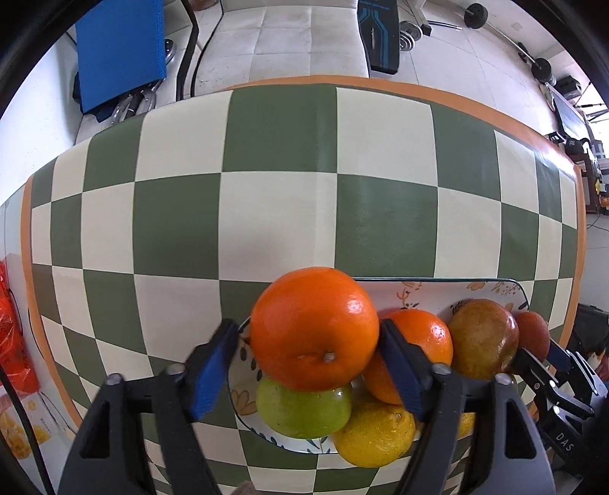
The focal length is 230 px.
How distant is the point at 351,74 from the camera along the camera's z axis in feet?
1.35

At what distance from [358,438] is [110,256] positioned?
0.24 metres

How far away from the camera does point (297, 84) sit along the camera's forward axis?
141 millimetres

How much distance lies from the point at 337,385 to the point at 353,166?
135 mm

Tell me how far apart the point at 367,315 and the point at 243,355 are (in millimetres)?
91

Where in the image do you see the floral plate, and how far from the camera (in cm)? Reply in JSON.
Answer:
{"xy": [438, 281], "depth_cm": 13.4}

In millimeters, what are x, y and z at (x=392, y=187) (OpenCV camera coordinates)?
(61, -51, 153)

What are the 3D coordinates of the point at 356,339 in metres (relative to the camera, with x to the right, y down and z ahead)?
(0.020, 0.032, 0.089)

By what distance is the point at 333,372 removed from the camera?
9.1 cm

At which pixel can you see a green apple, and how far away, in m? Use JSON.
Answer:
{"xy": [305, 411], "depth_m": 0.109}

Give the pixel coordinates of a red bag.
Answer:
(11, 335)

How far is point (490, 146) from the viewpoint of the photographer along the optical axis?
0.491ft

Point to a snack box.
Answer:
(19, 431)

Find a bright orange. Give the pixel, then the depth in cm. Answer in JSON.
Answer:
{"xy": [316, 328], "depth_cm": 8.6}

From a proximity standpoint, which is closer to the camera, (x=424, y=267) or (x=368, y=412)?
(x=368, y=412)

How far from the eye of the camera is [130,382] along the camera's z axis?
6.2cm

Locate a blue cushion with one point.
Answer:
[122, 50]

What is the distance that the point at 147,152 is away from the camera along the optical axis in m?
0.14

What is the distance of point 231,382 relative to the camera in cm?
13.8

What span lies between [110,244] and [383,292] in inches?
8.72

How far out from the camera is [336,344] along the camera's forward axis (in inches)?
3.43

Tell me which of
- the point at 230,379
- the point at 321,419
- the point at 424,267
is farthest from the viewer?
the point at 424,267

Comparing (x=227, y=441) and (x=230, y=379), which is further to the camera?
(x=227, y=441)
